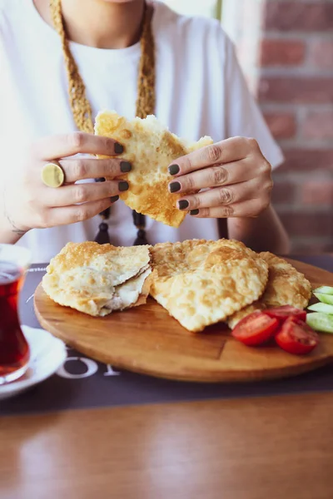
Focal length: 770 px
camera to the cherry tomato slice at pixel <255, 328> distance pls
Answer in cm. Along the camera's viewing axis, the cherry tomato slice at pixel <255, 328> is 64.5cm out.
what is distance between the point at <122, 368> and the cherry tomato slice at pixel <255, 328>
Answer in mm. Between the point at <122, 368> and the cherry tomato slice at pixel <255, 328>, the distance is 115mm.
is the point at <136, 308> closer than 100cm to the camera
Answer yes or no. Yes.
